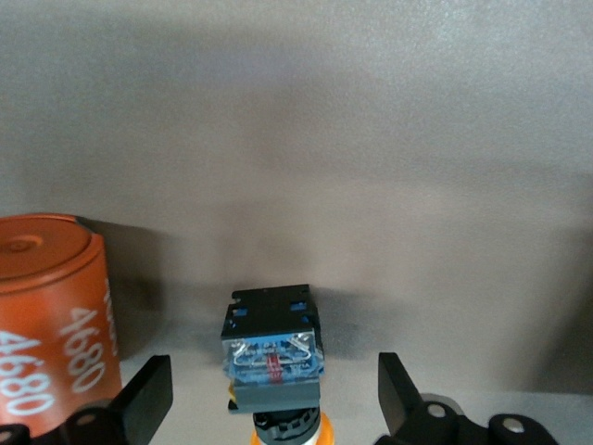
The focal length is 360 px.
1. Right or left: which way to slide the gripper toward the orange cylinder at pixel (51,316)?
Left
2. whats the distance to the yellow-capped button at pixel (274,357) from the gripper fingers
3.9 cm
